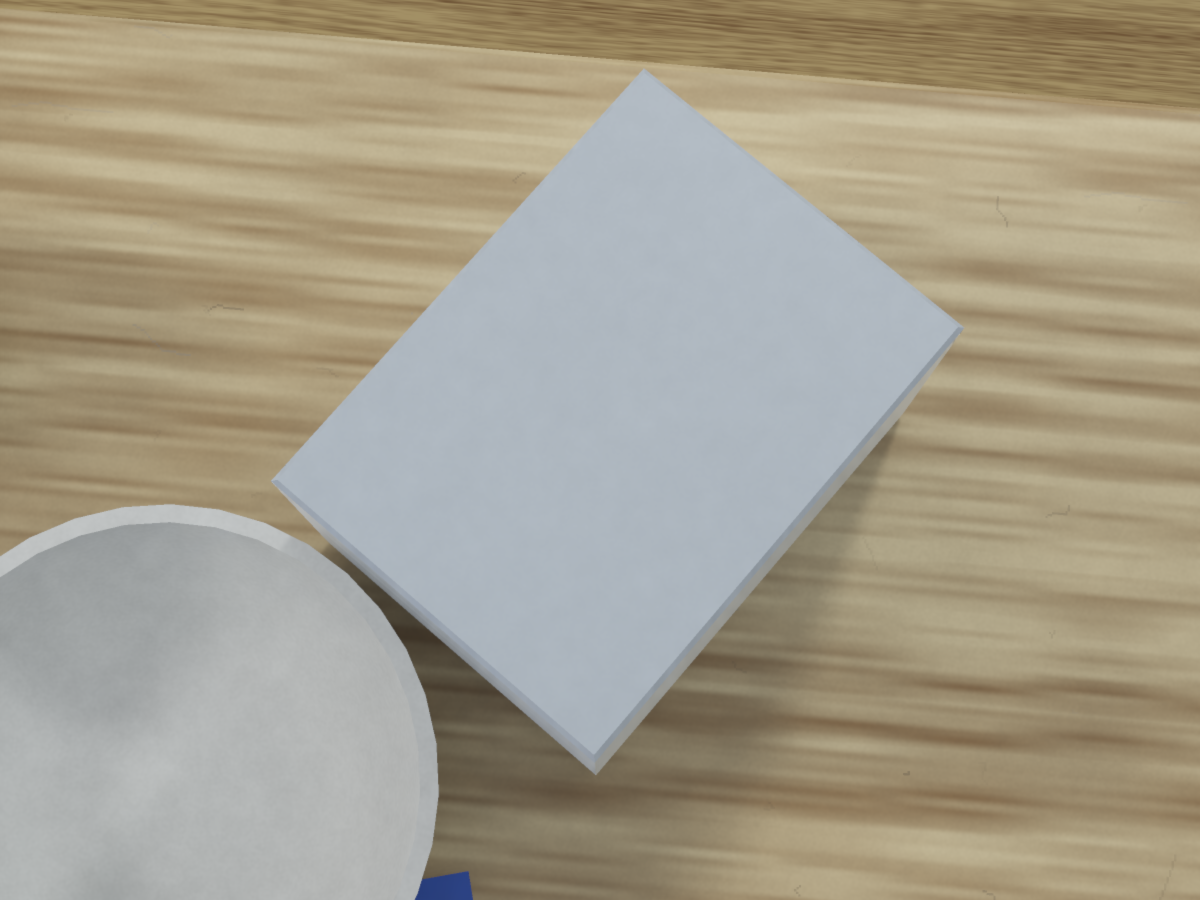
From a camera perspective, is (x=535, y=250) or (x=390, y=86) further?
(x=390, y=86)

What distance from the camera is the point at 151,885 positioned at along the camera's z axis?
34.5cm

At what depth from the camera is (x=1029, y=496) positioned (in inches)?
14.27

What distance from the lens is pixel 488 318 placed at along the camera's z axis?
30.2 centimetres

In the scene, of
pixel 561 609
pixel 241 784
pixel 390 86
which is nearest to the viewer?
pixel 561 609

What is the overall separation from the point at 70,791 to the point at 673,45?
1004mm

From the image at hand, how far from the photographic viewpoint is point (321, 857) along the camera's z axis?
345 mm

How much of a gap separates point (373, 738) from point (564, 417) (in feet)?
0.253

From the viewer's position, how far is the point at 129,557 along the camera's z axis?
1.117 ft

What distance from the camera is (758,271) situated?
0.996 ft

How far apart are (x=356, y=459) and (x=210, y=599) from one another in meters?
0.064

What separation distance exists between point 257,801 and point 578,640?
0.086 m

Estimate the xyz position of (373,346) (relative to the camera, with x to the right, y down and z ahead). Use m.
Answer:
(-0.042, -0.019, 0.368)

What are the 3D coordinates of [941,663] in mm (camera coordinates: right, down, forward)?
(61, 38, 357)

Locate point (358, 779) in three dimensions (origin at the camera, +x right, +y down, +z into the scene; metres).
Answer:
(-0.042, 0.057, 0.345)

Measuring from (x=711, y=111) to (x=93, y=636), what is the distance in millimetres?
149

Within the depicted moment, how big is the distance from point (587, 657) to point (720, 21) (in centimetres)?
104.9

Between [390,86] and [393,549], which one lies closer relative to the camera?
[393,549]

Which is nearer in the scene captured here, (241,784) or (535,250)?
(535,250)

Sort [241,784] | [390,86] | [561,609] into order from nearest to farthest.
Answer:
[561,609], [241,784], [390,86]

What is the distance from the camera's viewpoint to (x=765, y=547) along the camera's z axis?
29.5cm

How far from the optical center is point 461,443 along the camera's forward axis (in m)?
0.298

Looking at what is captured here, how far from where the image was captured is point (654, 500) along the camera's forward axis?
29.7cm
